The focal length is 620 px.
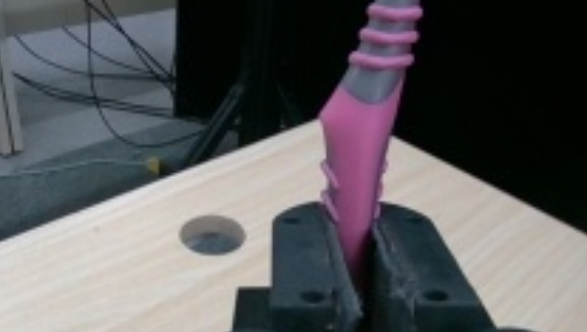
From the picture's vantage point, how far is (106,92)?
1950mm

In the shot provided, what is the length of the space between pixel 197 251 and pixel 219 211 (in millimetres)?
46

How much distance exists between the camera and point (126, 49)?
7.089ft

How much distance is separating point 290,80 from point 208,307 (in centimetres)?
113.1

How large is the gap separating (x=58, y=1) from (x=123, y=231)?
1.268 m

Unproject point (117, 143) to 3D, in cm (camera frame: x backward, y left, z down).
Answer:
(-174.0, 49.3, -6.1)

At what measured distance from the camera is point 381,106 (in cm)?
10.1

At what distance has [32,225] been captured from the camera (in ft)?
4.672

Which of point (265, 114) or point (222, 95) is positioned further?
point (222, 95)

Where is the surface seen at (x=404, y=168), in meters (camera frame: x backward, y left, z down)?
(-0.582, -0.104, 0.004)

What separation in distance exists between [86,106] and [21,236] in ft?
4.999

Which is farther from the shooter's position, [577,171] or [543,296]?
[577,171]

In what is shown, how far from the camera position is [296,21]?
142.2 centimetres

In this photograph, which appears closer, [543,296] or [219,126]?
[543,296]

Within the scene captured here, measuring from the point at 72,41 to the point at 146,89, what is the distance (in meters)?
0.363

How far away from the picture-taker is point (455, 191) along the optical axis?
556 millimetres

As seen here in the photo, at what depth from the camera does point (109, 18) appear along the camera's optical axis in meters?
1.661

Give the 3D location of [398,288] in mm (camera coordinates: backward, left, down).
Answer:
(-83, -14, 17)

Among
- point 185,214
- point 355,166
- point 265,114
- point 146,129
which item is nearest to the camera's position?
point 355,166

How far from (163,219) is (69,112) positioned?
4.882 feet

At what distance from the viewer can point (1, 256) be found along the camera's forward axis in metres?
0.420

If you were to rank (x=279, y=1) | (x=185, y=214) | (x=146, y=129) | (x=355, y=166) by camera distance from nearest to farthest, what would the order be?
(x=355, y=166), (x=185, y=214), (x=279, y=1), (x=146, y=129)

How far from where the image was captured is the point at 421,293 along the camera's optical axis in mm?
78
